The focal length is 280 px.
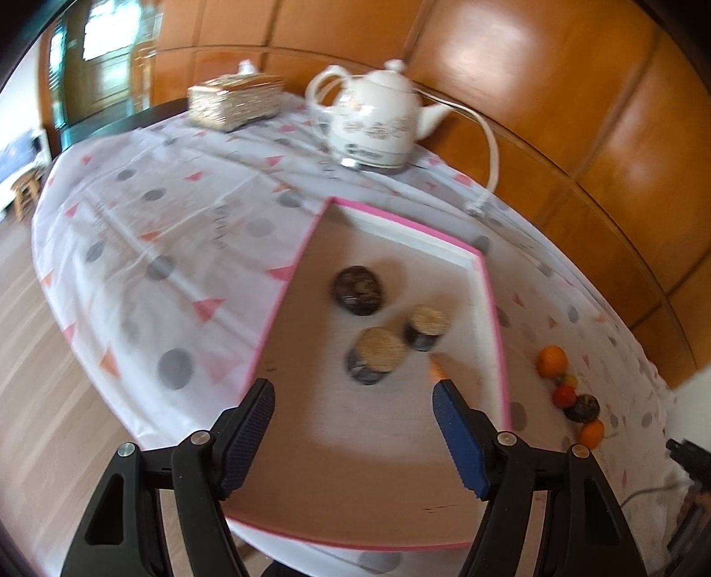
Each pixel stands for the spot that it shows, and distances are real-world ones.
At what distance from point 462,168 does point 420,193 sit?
181mm

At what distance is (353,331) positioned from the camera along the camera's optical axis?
21.5 centimetres

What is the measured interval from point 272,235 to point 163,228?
12.1cm

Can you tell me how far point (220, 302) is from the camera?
0.20m

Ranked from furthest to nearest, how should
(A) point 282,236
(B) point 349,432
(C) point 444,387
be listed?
(A) point 282,236 → (B) point 349,432 → (C) point 444,387

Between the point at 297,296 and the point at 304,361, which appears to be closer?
the point at 304,361

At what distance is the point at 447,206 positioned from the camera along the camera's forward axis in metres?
0.36

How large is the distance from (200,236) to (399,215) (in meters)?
0.24

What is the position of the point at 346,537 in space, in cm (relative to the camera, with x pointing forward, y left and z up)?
(11.7, 0.5, -15.1)

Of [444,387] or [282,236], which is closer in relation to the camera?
[444,387]

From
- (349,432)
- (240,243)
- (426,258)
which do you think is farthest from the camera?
(426,258)

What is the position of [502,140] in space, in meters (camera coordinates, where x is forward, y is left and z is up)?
(0.402, -0.269, 0.279)

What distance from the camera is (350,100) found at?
1.145 feet

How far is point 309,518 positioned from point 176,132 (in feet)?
1.96

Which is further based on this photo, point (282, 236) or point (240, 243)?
point (282, 236)

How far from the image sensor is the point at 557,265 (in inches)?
16.50

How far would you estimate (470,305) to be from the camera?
276 millimetres

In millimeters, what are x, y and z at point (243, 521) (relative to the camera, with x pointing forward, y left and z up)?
(93, 58, -117)

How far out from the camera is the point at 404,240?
0.30 meters

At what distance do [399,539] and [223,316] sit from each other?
20.5cm

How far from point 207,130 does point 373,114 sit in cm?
30.5

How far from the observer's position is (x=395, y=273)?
27.3 cm

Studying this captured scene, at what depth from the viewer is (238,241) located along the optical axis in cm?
24.7
